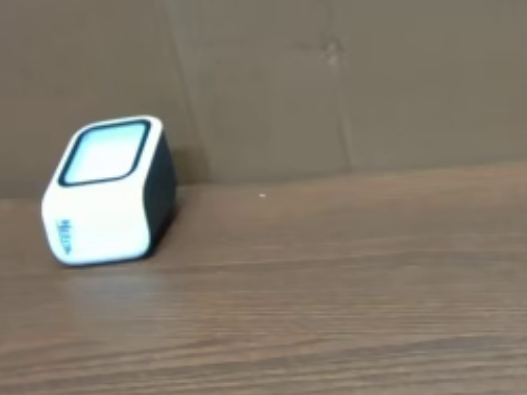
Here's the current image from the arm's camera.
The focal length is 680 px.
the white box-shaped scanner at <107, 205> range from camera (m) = 0.55
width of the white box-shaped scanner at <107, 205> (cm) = 11
